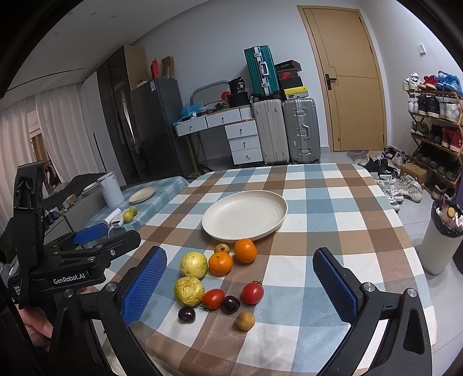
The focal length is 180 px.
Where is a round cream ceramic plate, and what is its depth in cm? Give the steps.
Location: (251, 214)
Endpoints: (202, 220), (286, 211)
Size in pixels = sqrt((286 - 202)**2 + (220 - 211)**2) = 84 px
Real size ~ 19.9 cm
Depth = focal length * real size / size in pixels = 180 * 19.9 / 84 = 42.6 cm
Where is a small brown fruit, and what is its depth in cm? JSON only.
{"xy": [245, 321], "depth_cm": 18.4}
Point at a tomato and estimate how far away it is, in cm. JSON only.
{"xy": [253, 291], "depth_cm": 22.0}
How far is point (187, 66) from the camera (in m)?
1.98
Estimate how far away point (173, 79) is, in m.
2.03
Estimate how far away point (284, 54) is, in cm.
168.2
